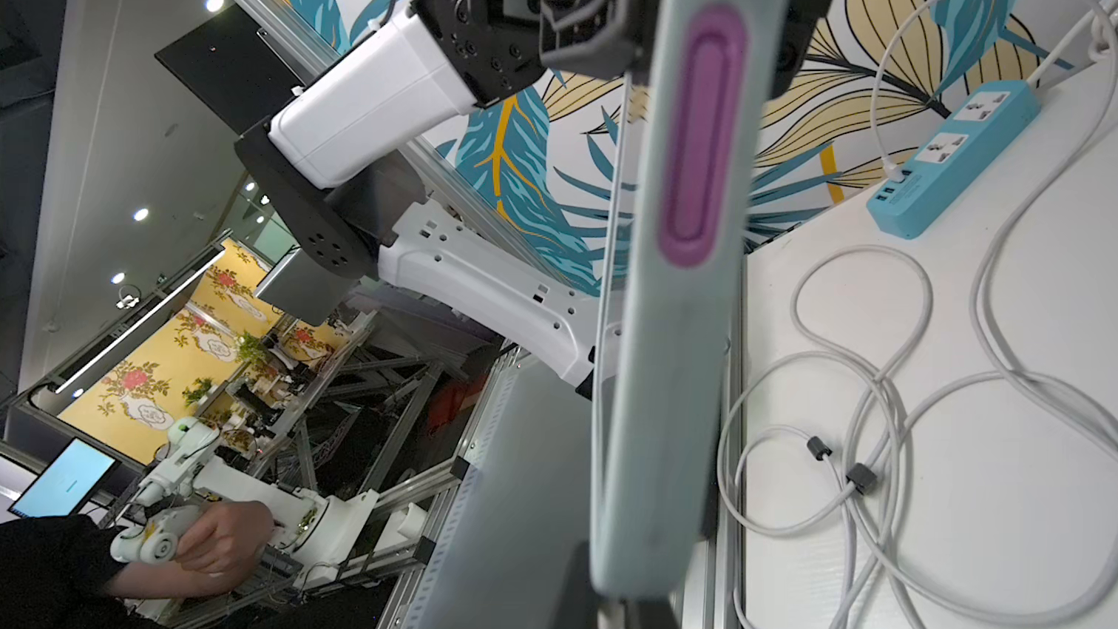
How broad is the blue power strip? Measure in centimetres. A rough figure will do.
approximately 5cm
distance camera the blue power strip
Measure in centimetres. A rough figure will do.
approximately 45cm
